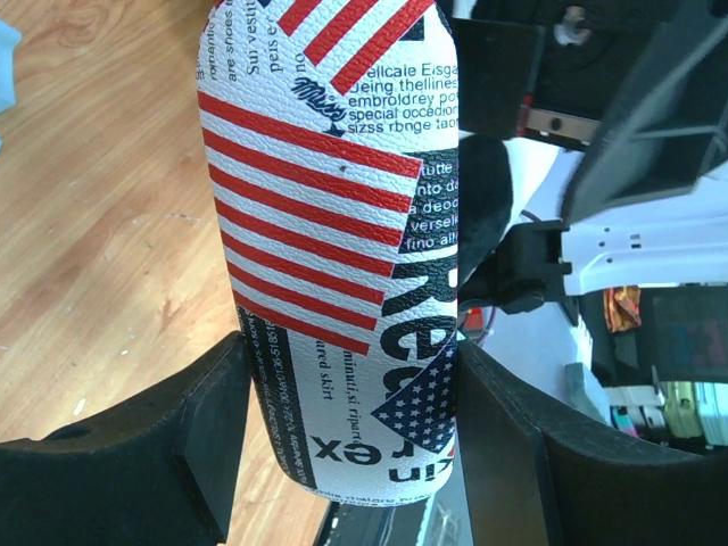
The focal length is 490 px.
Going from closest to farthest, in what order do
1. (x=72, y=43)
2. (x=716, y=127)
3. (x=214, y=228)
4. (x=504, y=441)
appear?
1. (x=504, y=441)
2. (x=716, y=127)
3. (x=72, y=43)
4. (x=214, y=228)

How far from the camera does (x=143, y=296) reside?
0.307 metres

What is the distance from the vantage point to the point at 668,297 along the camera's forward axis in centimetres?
270.5

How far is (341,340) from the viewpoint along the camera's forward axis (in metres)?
0.123

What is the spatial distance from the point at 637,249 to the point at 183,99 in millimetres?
418

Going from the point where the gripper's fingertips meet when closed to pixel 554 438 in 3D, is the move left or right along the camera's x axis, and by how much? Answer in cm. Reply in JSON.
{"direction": "right", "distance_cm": 2.9}

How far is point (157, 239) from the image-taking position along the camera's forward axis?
320mm

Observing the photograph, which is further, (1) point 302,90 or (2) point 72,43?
(2) point 72,43

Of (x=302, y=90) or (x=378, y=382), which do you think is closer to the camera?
(x=302, y=90)

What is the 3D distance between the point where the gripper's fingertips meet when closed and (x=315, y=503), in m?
0.291

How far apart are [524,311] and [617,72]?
35.5 centimetres

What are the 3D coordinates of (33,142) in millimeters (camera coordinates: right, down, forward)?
(-185, -73, 271)

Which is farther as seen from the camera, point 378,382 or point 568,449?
point 378,382

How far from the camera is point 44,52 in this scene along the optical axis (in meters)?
0.284

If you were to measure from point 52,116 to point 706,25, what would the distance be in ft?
1.036

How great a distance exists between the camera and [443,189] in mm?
108

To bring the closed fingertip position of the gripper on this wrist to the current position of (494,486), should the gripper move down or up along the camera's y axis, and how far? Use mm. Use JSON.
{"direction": "down", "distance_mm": 21}

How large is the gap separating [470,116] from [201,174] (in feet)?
0.675

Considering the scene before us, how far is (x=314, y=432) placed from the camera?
0.457 ft

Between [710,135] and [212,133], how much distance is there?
176mm

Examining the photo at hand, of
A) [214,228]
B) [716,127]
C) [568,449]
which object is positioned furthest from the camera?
[214,228]

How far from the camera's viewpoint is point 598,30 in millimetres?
200

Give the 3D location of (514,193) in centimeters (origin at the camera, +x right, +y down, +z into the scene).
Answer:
(13.1, -6.9, 43.0)

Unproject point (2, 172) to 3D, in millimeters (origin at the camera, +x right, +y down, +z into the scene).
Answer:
(-192, -54, 257)

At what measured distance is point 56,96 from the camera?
0.936ft

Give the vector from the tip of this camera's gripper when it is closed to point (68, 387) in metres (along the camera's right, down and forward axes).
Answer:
(-0.159, 0.042, 0.114)

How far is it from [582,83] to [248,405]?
7.68 inches
